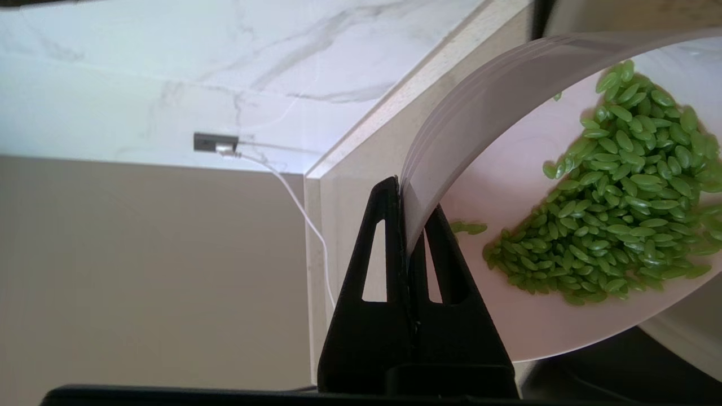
Query: How far is the pale-pink bowl seen at (536,321) from me, looking through this camera in m?
Result: 0.161 meters
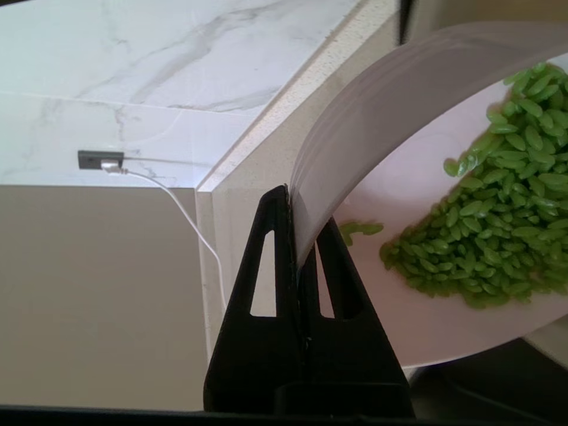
Query: How far is pixel (111,229) from me, looking through this camera in m?
Result: 0.914 meters
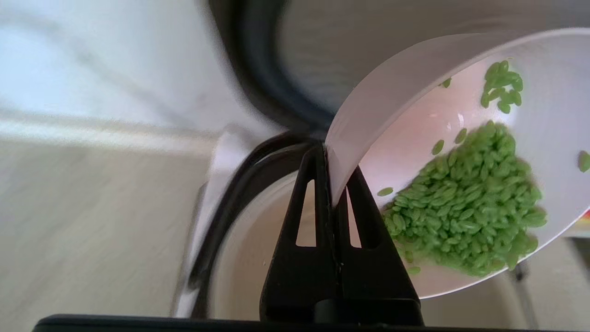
Query: How far is the grains seen at (465,212) from me, looking through this camera in m?
Result: 0.156 meters
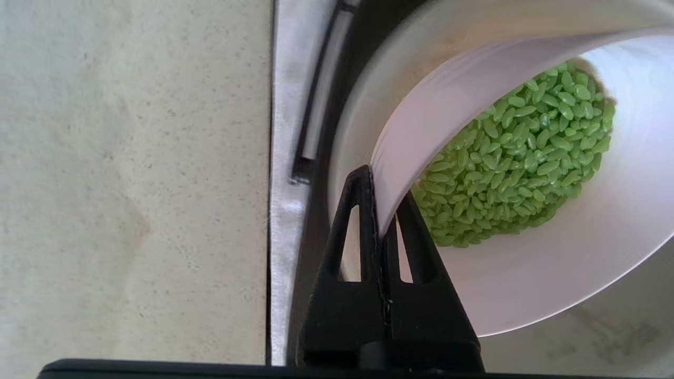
Query: How far is pixel (172,254) from me, looking through this camera in m?
Result: 0.356 meters
